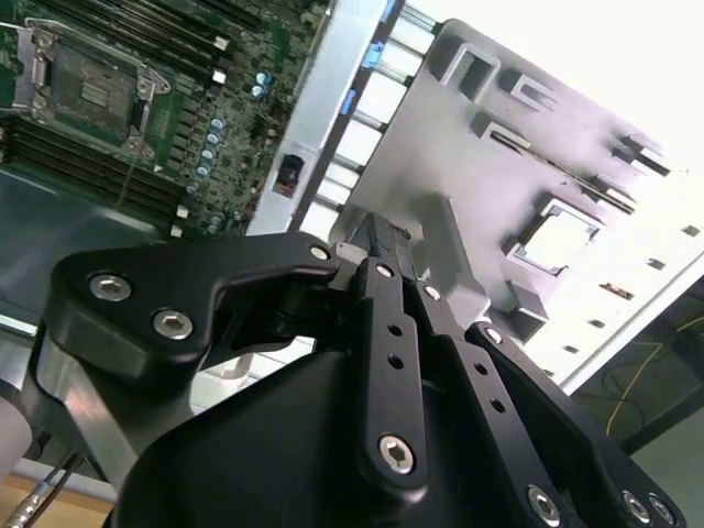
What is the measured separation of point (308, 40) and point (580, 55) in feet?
0.638

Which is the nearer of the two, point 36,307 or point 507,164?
point 36,307

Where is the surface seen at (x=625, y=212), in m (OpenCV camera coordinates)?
(0.220, -0.038, 0.345)

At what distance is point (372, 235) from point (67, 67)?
0.296m

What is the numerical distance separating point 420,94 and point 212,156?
167 mm

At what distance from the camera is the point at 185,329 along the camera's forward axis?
7.2cm

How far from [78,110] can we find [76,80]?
22mm

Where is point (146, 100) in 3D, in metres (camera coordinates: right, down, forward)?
(-0.152, -0.119, 0.322)

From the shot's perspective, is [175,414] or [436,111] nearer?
[175,414]

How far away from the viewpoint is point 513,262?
40.1cm

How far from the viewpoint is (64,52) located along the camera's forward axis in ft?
1.007

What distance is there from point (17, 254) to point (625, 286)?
51.0cm

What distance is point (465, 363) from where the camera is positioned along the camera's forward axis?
9.5cm

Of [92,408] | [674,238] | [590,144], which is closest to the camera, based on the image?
[92,408]

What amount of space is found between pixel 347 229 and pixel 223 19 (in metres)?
0.187

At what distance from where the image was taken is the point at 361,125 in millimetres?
347

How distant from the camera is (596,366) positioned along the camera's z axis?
1.544 feet

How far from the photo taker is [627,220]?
38.1 centimetres

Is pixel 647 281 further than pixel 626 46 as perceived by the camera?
Yes

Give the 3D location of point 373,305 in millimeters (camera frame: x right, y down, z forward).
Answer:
(5, 10, 101)

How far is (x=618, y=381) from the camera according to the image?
1593 mm

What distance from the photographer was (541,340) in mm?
456

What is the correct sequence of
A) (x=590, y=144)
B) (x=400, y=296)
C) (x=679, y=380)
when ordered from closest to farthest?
(x=400, y=296) < (x=590, y=144) < (x=679, y=380)
